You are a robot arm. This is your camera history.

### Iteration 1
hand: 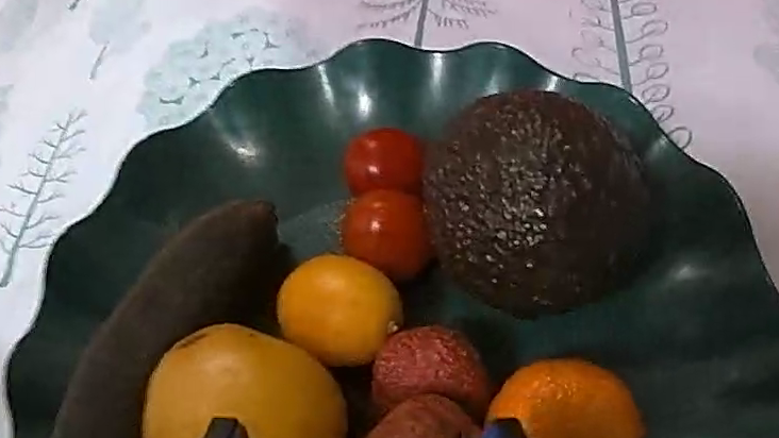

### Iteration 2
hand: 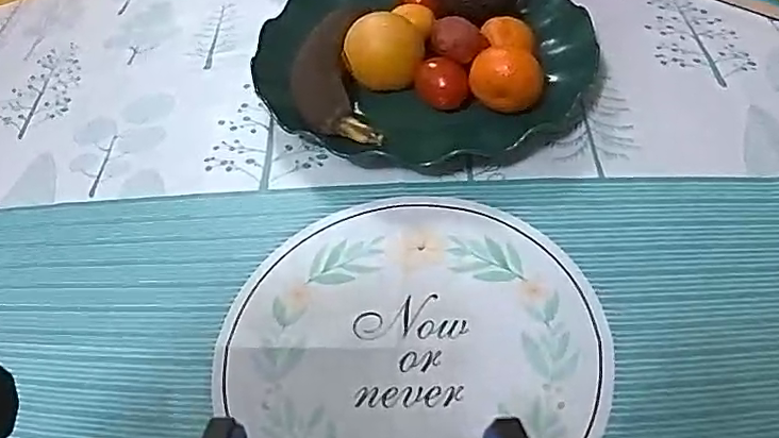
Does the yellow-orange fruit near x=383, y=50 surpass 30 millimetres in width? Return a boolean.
true

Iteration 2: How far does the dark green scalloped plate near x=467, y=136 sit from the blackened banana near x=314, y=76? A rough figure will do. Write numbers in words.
one hundred four millimetres

